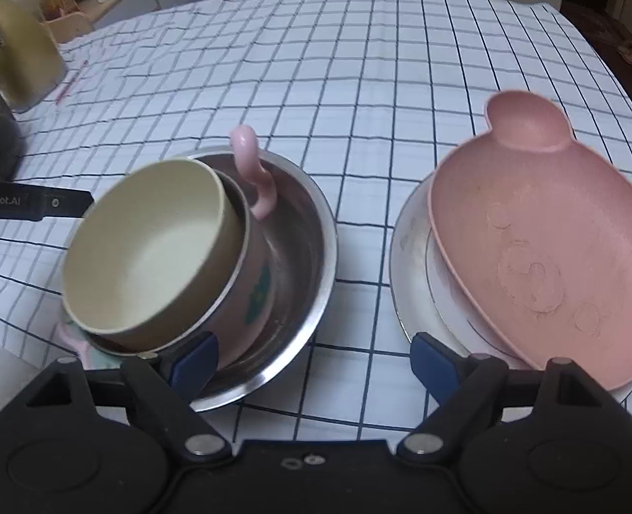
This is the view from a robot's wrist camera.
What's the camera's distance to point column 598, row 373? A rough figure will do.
around 17 cm
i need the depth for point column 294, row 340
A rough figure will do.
around 19 cm
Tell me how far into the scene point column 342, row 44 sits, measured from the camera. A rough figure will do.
around 42 cm
